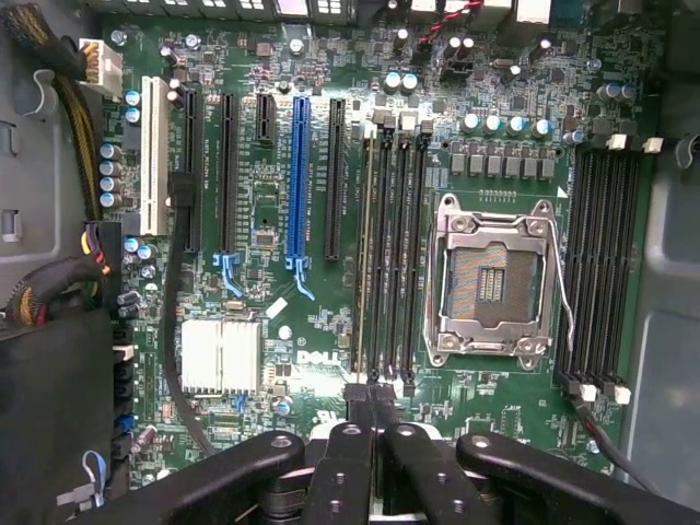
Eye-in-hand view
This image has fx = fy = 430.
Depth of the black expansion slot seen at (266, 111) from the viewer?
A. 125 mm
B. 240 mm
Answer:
B
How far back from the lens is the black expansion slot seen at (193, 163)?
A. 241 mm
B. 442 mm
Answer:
A
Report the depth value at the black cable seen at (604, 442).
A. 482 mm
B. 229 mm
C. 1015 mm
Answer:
B
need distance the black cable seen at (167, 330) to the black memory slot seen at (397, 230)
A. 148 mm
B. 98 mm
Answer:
A
